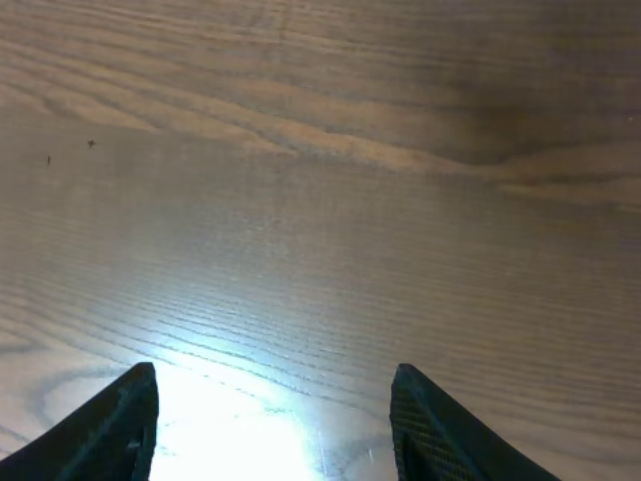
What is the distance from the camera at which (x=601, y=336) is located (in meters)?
0.303

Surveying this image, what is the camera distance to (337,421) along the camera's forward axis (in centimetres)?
30.7

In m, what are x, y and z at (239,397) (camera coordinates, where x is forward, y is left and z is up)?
(0.310, 0.059, -0.114)

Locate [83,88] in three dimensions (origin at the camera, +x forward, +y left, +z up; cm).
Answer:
(32.2, 18.7, 12.0)

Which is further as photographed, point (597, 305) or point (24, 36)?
point (24, 36)

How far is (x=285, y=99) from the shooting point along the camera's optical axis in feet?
1.035

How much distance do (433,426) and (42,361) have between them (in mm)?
344

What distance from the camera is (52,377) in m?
0.316

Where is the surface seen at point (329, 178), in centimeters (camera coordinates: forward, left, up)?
(31.3, -0.5, 4.4)

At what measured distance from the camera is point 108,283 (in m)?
0.316

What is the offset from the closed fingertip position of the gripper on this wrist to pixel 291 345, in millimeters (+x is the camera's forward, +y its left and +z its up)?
(216, 11, -41)

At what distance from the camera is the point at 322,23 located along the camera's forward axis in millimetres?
316

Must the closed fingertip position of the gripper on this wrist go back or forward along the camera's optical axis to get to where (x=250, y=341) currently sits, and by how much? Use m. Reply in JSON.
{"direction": "forward", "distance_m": 0.217}

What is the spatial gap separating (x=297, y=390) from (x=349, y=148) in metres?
0.176

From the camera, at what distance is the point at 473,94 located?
31.0cm

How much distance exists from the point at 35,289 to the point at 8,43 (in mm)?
202

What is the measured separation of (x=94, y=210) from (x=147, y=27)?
0.485 feet

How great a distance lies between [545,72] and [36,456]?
1.143 ft

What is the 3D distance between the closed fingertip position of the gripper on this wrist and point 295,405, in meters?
0.230

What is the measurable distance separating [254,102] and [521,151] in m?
0.189

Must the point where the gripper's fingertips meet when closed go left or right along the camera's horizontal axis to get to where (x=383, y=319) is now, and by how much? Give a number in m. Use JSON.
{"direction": "right", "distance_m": 0.053}

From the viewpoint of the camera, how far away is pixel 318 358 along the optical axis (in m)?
0.309

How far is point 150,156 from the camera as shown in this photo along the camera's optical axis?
0.318 m
